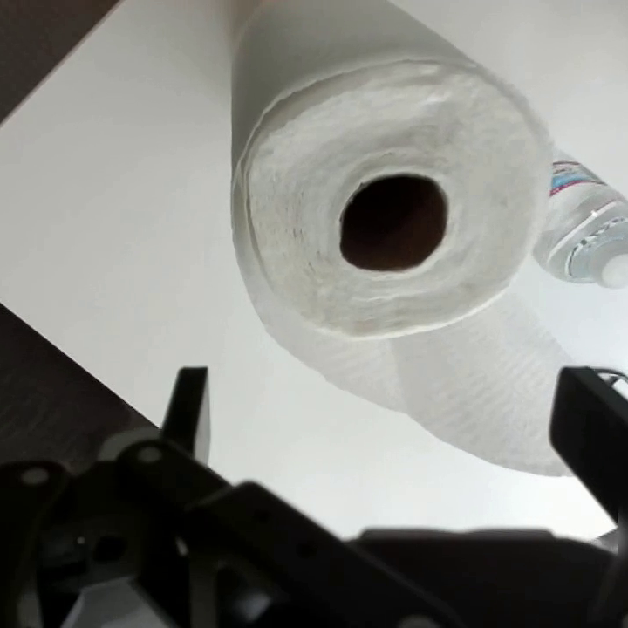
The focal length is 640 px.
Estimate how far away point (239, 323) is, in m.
0.63
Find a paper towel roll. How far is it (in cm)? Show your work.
Position in the image: (393, 145)
Edge pixels: (234, 236), (535, 236)
Apparent size = 535 − 234 = 301 px
Physical size ≈ 12.3 cm
Distance = focal length × physical size ÷ apparent size = 640 × 12.3 ÷ 301 = 26.2 cm
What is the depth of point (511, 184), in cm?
25.0
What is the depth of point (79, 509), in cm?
10.9
